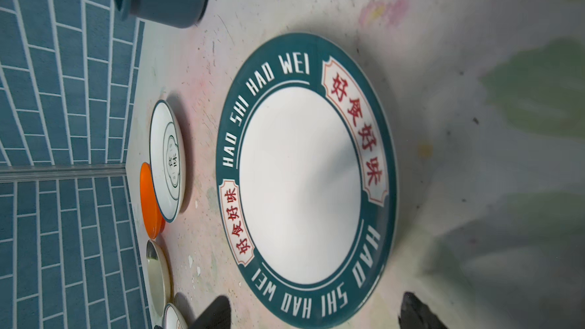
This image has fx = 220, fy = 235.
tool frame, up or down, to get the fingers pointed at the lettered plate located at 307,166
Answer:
up
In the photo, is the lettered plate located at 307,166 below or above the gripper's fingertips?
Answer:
above
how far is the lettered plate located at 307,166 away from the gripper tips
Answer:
about 0.080 meters
